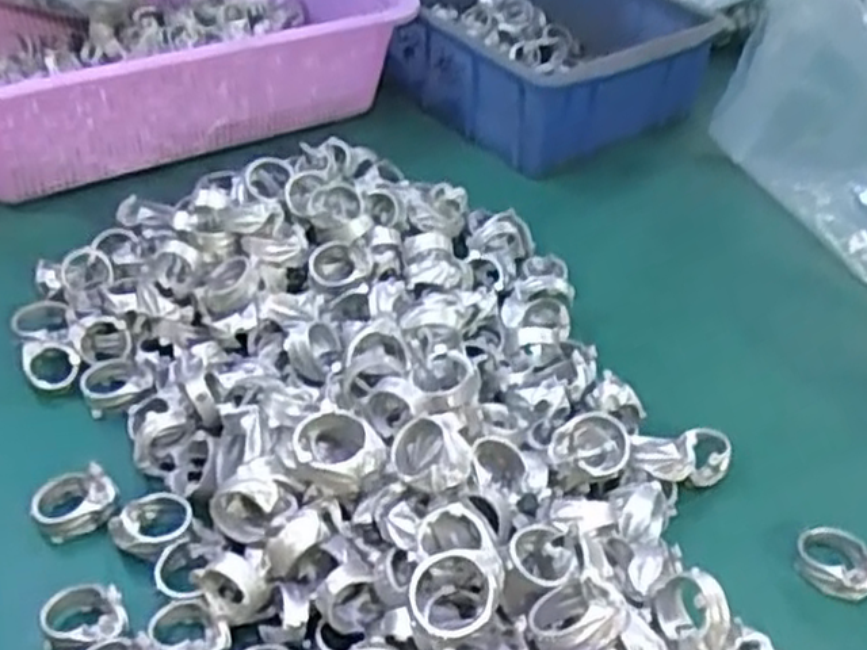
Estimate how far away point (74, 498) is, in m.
0.36
